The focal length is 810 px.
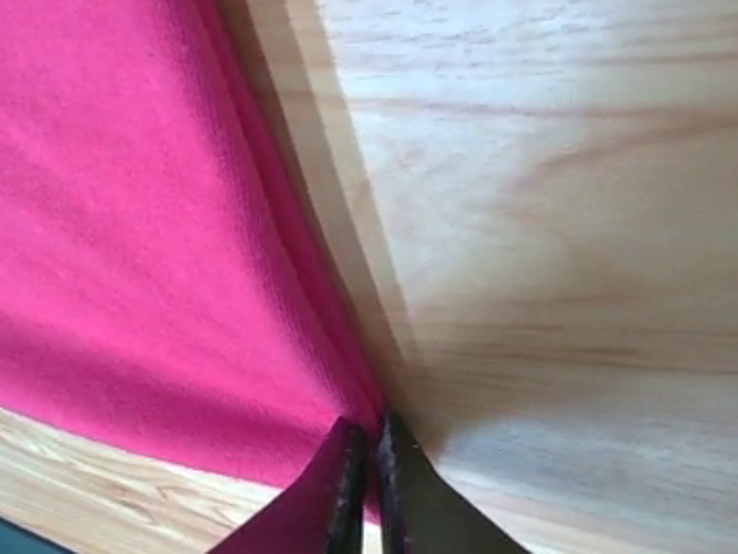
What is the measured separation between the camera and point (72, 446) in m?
0.25

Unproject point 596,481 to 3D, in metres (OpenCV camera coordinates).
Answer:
(0.036, 0.032, 0.126)

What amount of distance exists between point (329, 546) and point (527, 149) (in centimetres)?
5.1

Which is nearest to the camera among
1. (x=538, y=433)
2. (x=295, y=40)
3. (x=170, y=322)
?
(x=295, y=40)

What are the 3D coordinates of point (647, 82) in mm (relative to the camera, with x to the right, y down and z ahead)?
(29, -20, 85)

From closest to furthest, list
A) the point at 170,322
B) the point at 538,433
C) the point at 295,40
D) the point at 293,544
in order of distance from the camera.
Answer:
the point at 293,544
the point at 295,40
the point at 538,433
the point at 170,322

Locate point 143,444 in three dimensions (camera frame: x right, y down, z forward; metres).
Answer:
(-0.054, 0.040, 0.192)

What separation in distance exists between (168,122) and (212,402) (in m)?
0.07

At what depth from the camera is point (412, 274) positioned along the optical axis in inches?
4.77

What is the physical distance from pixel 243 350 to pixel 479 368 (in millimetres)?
45

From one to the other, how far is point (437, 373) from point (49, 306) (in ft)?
0.32

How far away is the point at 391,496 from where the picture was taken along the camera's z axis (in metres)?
0.10

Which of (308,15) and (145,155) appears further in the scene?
(145,155)

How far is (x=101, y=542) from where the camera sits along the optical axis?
11.82 inches

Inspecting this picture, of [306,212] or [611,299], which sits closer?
[611,299]

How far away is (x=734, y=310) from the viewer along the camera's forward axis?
0.310 ft

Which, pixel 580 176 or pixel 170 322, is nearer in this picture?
pixel 580 176

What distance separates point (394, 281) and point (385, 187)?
0.056 feet

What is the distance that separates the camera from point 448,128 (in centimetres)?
10.2

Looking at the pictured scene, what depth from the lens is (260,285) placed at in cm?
13.1

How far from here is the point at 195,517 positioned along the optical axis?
0.23 m

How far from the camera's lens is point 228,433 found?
16.8cm
